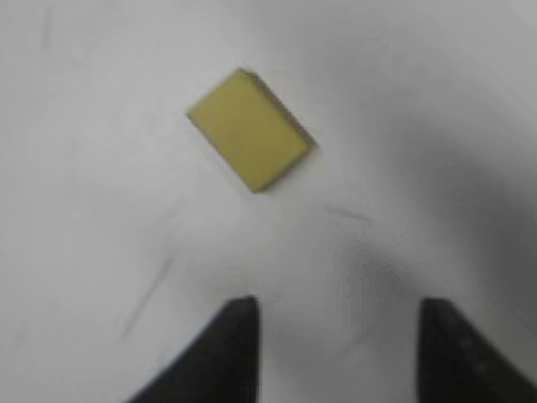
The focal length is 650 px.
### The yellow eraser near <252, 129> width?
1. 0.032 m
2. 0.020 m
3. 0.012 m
1

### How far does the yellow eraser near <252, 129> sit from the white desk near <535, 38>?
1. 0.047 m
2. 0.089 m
2

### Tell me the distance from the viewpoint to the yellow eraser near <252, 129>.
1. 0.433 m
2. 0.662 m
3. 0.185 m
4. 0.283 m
3

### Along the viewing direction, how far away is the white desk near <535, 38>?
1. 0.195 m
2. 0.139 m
1

